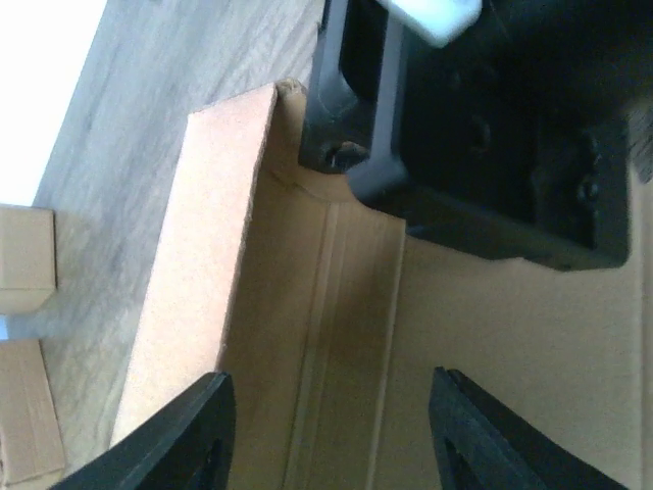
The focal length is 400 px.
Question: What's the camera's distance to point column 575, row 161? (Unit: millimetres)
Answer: 81 millimetres, roughly.

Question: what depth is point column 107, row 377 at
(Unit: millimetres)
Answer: Somewhere near 388 millimetres.

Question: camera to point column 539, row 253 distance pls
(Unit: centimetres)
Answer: About 8.2 centimetres.

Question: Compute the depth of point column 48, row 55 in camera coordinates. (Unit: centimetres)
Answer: About 51.3 centimetres.

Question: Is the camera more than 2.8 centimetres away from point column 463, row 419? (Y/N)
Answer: Y.

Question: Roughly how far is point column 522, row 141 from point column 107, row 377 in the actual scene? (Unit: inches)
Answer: My estimate is 16.9 inches.

